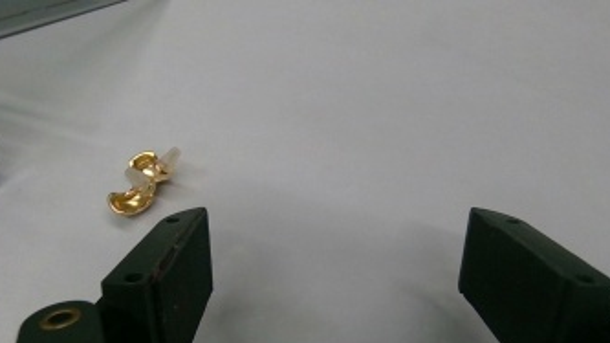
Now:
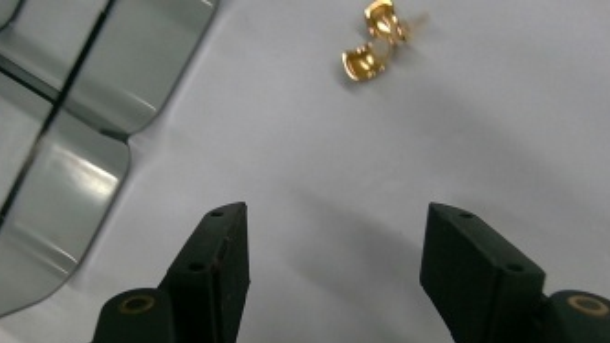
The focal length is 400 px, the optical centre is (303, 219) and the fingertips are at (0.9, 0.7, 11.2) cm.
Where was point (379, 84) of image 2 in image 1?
[148, 216]
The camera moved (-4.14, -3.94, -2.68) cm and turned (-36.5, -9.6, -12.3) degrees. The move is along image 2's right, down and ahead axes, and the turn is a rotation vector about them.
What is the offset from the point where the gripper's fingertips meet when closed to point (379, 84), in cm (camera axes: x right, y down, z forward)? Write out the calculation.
Match in image 1: (148, 216)
Lens distortion: small
With the camera's turn undone = (148, 216) rotated by (36.5, 9.6, 12.3) degrees = (229, -108)
Disparity in y = -108 − 84 = -192 px
Pixels from centre = -108 − 219 = -327 px
Depth = (focal length × move down − pixels from centre × move ahead) ÷ disparity = (400 × (-3.94) − (-327) × (-2.68)) ÷ (-192) = (-1576 − 876.36) ÷ (-192) = -2452.36 ÷ (-192) = 12.8 cm
Right of the camera = (x − centre x) × depth ÷ focal length = (379 − 303) × 12.8 ÷ 400 = 2.4 cm
Down from the camera = (y − centre y) × depth ÷ focal length = (84 − 219) × 12.8 ÷ 400 = -4.3 cm
From the fingertips = (right, down, depth) − fingertips = (2.4, -4.3, 12.8) − (0.9, 0.7, 11.2) = (1.5, -5.0, 1.6) cm
Between the fingers? no
